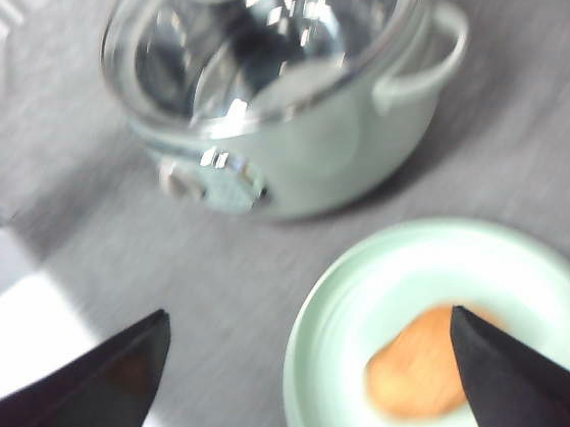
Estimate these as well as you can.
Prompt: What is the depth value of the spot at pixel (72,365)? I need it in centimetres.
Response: 9.5 cm.

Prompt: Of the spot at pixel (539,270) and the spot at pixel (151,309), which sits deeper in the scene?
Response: The spot at pixel (151,309).

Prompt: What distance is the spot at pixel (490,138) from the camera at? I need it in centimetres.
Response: 36.4 cm.

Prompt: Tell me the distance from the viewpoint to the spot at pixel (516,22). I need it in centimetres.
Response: 40.9 cm.

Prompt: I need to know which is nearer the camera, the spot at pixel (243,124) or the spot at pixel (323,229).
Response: The spot at pixel (243,124).

